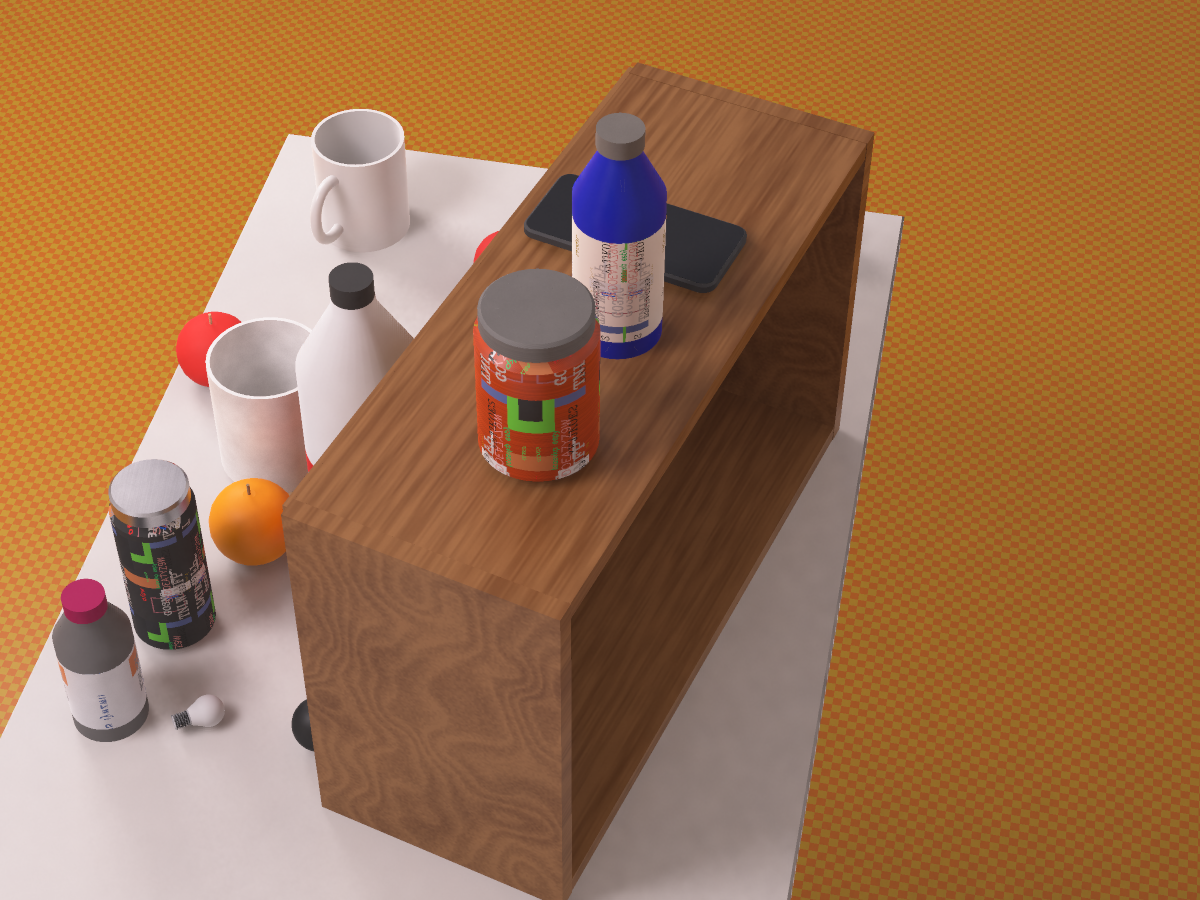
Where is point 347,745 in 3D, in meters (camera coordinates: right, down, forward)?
(-0.169, 0.198, 1.519)

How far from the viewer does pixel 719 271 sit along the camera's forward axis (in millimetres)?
1516

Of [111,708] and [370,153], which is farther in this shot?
[370,153]

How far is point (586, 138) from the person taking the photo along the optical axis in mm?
1626

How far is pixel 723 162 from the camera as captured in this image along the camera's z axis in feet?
5.277

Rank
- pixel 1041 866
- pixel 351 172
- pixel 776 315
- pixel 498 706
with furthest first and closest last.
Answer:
pixel 1041 866 > pixel 351 172 > pixel 776 315 > pixel 498 706

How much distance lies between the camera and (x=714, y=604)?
1.703 m

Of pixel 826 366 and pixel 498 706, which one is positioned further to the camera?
pixel 826 366

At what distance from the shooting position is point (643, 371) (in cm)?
146.0

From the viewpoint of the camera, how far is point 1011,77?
3.193 metres

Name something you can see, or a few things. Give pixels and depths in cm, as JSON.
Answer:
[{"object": "bottle", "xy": [99, 664], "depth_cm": 156.7}]

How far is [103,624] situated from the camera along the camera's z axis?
156.1cm

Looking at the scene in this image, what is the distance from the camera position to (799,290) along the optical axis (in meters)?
1.749

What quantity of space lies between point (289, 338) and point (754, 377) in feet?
1.228

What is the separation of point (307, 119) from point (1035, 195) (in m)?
0.993

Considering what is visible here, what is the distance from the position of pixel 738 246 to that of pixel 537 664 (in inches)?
13.65

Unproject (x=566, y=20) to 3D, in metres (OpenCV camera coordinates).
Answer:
(-0.048, -0.622, 3.280)

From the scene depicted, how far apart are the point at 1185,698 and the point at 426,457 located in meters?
1.290
